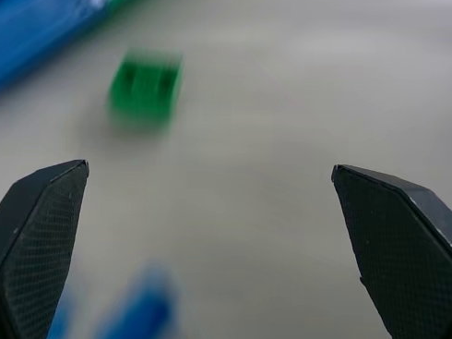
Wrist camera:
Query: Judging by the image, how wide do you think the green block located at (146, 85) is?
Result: Approximately 3.6 cm
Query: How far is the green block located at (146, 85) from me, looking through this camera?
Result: Approximately 19.7 cm
